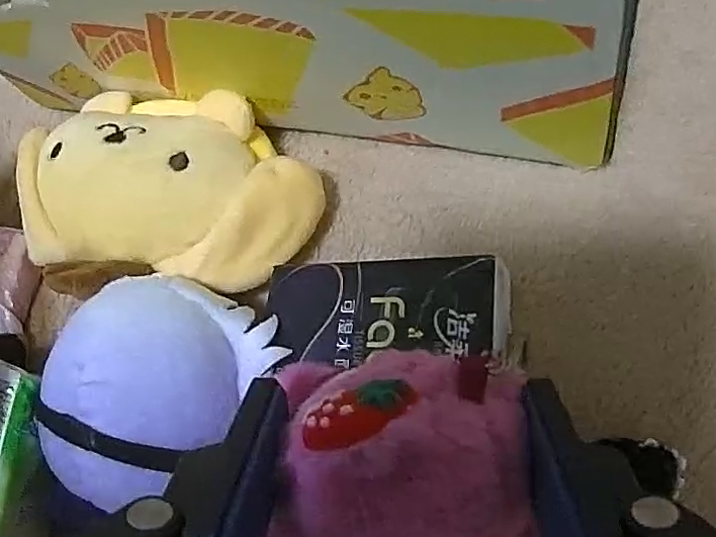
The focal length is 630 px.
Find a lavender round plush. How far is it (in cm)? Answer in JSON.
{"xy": [142, 383], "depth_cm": 13.7}
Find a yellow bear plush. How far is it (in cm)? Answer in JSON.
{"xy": [162, 191], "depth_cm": 17.2}
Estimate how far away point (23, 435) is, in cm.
15.0
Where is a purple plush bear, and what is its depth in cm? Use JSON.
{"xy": [394, 505], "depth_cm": 9.3}
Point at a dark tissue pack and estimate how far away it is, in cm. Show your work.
Position in the image: (394, 307)
Edges: (274, 318), (506, 306)
Span in the image = √((506 − 274)² + (318 − 306)²) = 232 px
Actual span ≈ 6.2 cm
Depth = focal length × actual span / span in the image = 630 × 6.2 / 232 = 16.8 cm
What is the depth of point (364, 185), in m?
0.199
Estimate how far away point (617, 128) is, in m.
0.185
